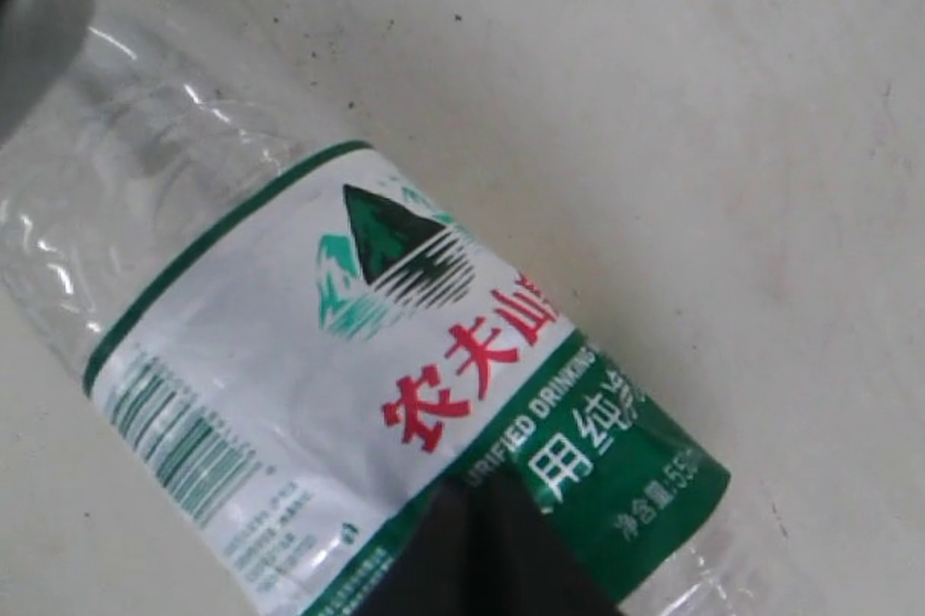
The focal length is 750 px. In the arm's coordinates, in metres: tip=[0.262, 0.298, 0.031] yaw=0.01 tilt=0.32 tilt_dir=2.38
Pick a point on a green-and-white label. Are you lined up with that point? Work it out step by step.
Green-and-white label: pixel (337, 354)
Spot straight below the gripper: (526, 456)
Error right in the picture ≈ -0.022 m
Error up in the picture ≈ 0.029 m
Picture right, in the arm's axes = (cos(yaw), sin(yaw)) = (cos(0.01), sin(0.01)) = (1.000, 0.010)
Picture up, in the arm's axes = (-sin(yaw), cos(yaw)) = (-0.010, 1.000)
Move = error right × picture right + error up × picture up = -0.022 × (1.000, 0.010) + 0.029 × (-0.010, 1.000) = (-0.022, 0.029) m
New position = tip + move = (0.262, 0.298) + (-0.022, 0.029) = (0.240, 0.327) m
Distance to move = √((-0.022)² + 0.029²) = 0.036 m
Lined up (within 0.02 m)? 0.036 ≥ 0.02, so no
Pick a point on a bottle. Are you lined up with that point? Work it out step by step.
Bottle: pixel (307, 346)
Spot straight below the gripper: (526, 456)
Error right in the picture ≈ -0.027 m
Error up in the picture ≈ 0.030 m
Picture right, in the arm's axes = (cos(yaw), sin(yaw)) = (cos(0.01), sin(0.01)) = (1.000, 0.010)
Picture up, in the arm's axes = (-sin(yaw), cos(yaw)) = (-0.010, 1.000)
Move = error right × picture right + error up × picture up = -0.027 × (1.000, 0.010) + 0.030 × (-0.010, 1.000) = (-0.027, 0.030) m
New position = tip + move = (0.262, 0.298) + (-0.027, 0.030) = (0.235, 0.328) m
Distance to move = √((-0.027)² + 0.030²) = 0.040 m
Lined up (within 0.02 m)? 0.040 ≥ 0.02, so no
